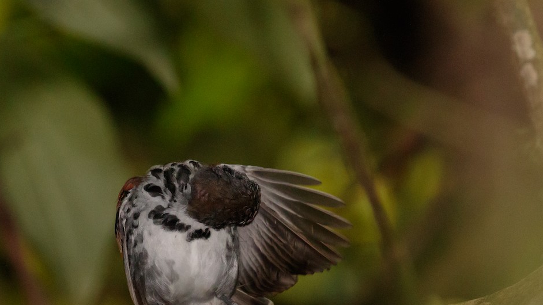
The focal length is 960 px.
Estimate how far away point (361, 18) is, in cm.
45.9
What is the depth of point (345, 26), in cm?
46.0
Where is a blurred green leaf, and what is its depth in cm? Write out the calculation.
Location: (61, 180)
Endpoints: (43, 84), (87, 302)
Span in pixels = √((87 - 43)² + (302 - 84)²) = 222 px
True span ≈ 8.0 cm
Depth = focal length × true span / span in pixels = 960 × 8.0 / 222 = 34.6 cm
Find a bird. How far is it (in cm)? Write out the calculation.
Location: (221, 238)
Endpoints: (119, 248), (350, 223)
Span in pixels = √((350 - 119)² + (248 - 223)²) = 232 px
True span ≈ 9.2 cm
Depth = focal length × true span / span in pixels = 960 × 9.2 / 232 = 38.1 cm
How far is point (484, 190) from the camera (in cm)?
43.8
